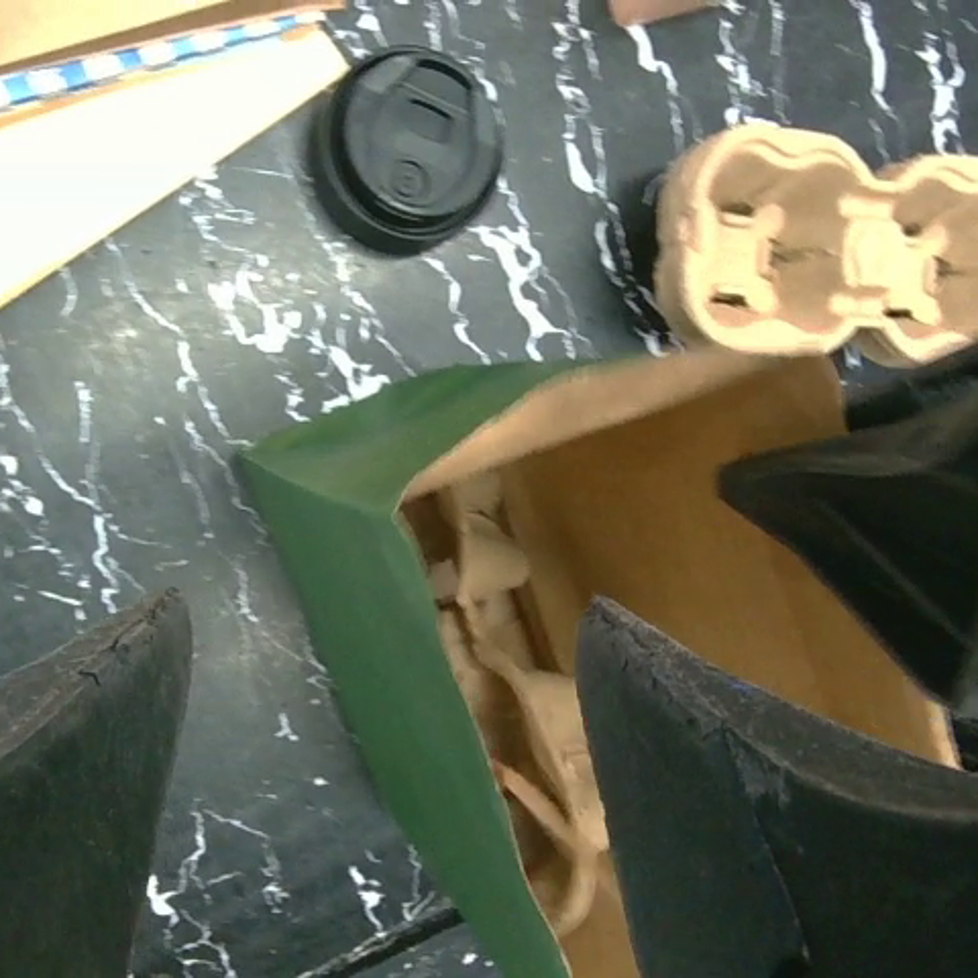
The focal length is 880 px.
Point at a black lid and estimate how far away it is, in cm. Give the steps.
Location: (406, 127)
Endpoints: (335, 220), (474, 80)
Size in pixels = sqrt((474 - 335)^2 + (220 - 80)^2) = 197 px
Actual size ≈ 8.8 cm
Distance from the camera = focal length * actual size / size in pixels = 880 * 8.8 / 197 = 39.3 cm
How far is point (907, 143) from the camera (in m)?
0.51
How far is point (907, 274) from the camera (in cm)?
48.3
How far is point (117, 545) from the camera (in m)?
0.41
